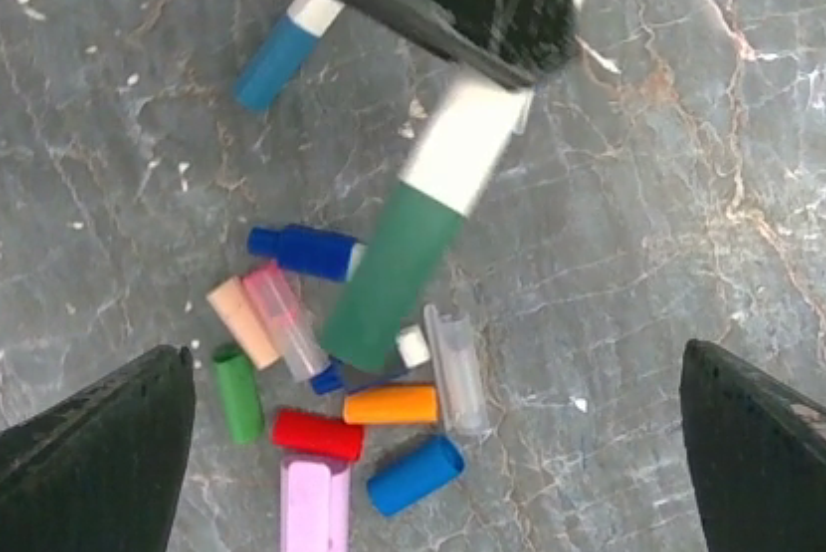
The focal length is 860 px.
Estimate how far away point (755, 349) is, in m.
0.278
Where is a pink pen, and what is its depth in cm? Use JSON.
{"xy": [275, 303], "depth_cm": 27.9}
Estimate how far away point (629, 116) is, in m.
0.262
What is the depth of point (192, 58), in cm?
27.0
